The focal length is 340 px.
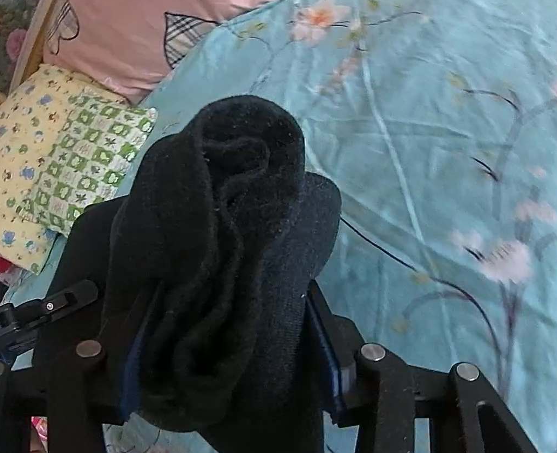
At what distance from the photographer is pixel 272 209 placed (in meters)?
0.11

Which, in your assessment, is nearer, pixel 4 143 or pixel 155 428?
pixel 155 428

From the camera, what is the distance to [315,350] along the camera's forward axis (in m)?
0.09

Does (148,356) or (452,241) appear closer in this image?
(148,356)

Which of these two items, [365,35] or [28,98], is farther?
[28,98]

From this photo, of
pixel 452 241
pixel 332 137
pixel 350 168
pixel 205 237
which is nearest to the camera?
pixel 205 237

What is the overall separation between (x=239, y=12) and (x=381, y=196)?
49.3 centimetres

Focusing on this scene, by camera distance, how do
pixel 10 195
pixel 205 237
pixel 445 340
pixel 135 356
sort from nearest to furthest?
1. pixel 135 356
2. pixel 205 237
3. pixel 445 340
4. pixel 10 195

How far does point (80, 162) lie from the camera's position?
1.990ft

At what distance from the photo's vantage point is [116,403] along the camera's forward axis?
0.204ft

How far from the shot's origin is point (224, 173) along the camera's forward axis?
4.42 inches

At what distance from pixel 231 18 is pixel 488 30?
0.48 meters

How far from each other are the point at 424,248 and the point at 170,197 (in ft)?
0.42

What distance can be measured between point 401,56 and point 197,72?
0.43m

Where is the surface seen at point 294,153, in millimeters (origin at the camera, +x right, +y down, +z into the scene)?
(6, -25, 112)

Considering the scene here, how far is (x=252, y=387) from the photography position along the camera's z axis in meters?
0.10

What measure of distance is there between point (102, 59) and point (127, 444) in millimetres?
754

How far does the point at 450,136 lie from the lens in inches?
7.21

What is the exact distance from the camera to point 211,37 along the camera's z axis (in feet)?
1.77

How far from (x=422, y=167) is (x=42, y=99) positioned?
0.85 meters

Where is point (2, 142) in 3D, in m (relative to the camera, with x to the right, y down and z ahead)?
(-0.661, -0.194, 0.588)

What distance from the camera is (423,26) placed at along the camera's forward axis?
246 millimetres

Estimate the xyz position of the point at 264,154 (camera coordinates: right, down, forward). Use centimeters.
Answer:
(-0.5, -2.4, 11.2)
